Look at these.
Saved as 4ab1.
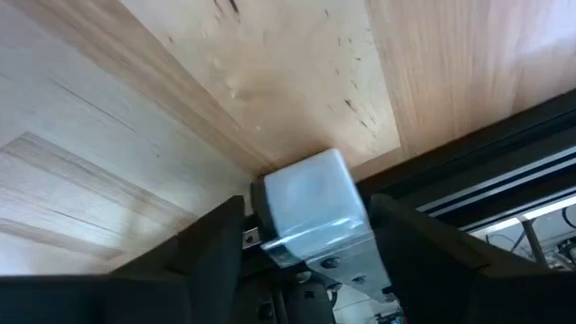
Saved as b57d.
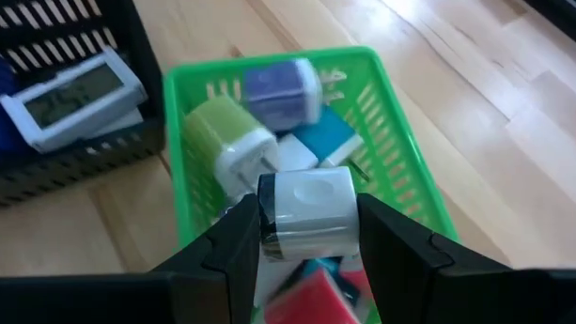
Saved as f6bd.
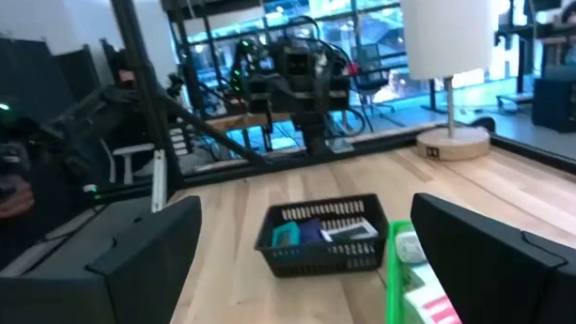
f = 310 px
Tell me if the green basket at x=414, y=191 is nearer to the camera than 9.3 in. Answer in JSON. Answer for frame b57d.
{"result": true}

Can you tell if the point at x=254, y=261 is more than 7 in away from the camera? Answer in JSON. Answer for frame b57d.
{"result": false}

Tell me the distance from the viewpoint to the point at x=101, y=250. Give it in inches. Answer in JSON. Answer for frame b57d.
{"result_in": 6}

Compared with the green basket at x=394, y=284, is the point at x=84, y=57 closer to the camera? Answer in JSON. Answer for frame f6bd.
{"result": false}

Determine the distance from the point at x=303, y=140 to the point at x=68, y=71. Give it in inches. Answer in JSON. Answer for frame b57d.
{"result_in": 5}

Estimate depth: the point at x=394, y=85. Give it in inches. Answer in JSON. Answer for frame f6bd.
{"result_in": 164}

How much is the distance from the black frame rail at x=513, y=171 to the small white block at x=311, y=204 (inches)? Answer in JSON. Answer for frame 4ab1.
{"result_in": 3}

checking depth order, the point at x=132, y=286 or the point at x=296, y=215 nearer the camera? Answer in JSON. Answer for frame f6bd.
{"result": "point at x=132, y=286"}

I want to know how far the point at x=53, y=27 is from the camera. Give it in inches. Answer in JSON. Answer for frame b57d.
{"result_in": 7}

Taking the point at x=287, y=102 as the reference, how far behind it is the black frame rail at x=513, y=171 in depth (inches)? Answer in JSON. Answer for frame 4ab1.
{"result_in": 1}

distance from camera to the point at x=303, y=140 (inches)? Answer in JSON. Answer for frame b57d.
{"result_in": 6}

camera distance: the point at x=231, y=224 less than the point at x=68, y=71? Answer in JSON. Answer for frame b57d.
{"result": true}

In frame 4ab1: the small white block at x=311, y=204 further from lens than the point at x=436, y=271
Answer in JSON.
{"result": true}

